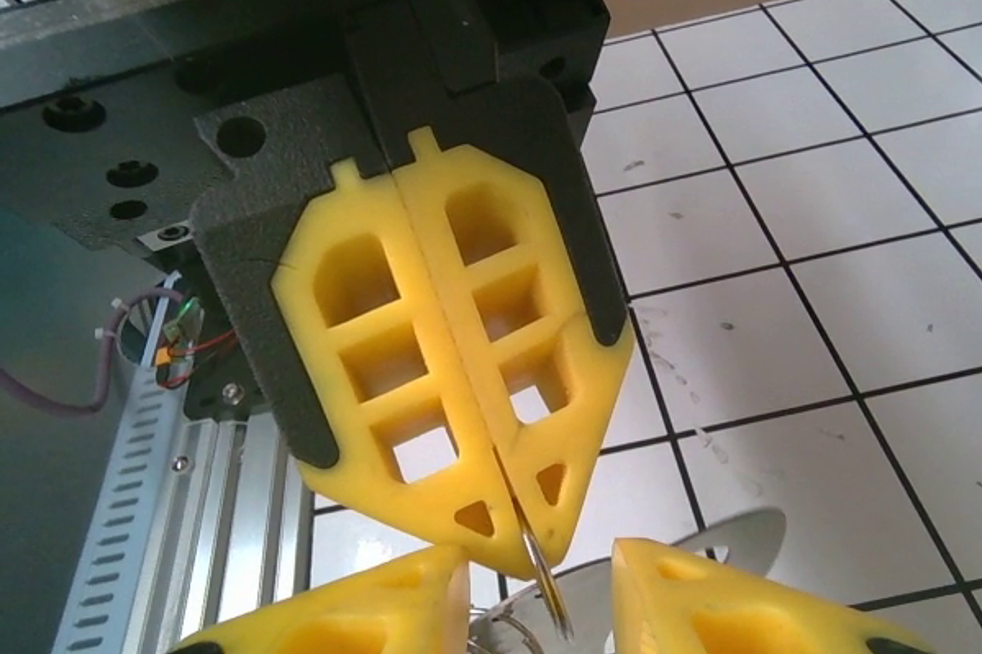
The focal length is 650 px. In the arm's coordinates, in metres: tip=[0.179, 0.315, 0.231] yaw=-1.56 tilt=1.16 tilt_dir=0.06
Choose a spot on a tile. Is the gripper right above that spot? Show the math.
Tile: pixel (905, 312)
Where the gripper would land: (538, 575)
Error right in the image ≈ 0.189 m
Error up in the image ≈ 0.210 m
Image right, in the arm's axes = (cos(yaw), sin(yaw)) = (cos(-1.56), sin(-1.56)) = (0.011, -1.000)
Image up, in the arm's axes = (-sin(yaw), cos(yaw)) = (1.000, 0.011)
Move = error right × image right + error up × image up = 0.189 × (0.011, -1.000) + 0.210 × (1.000, 0.011) = (0.212, -0.187) m
Goal = tip + move = (0.179, 0.315) + (0.212, -0.187) = (0.391, 0.128) m
Length of the move = √(0.212² + (-0.187)²) = 0.283 m
Lined up (within 0.02 m)? 0.283 ≥ 0.02, so no
